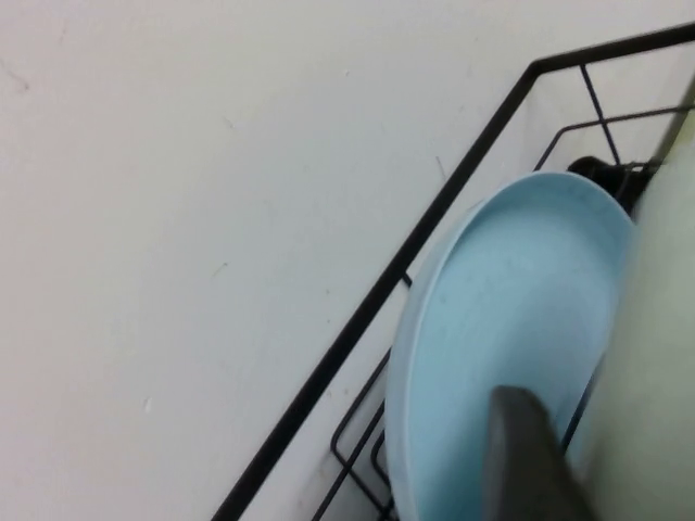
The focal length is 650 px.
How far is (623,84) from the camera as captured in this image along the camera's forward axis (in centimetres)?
45.7

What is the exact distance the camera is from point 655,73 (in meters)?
0.48
